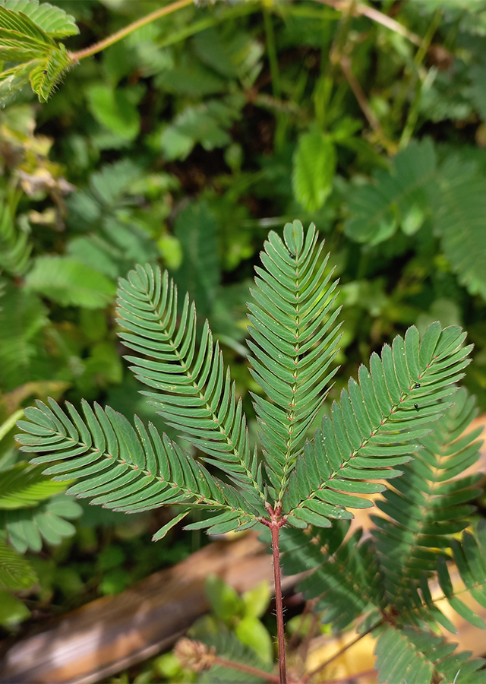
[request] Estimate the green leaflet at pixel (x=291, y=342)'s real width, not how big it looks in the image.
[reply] 15 mm
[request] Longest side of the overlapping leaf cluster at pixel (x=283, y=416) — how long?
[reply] 80 mm
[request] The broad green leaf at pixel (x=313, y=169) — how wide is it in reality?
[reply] 14 mm
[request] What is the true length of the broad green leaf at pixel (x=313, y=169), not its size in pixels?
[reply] 26 mm
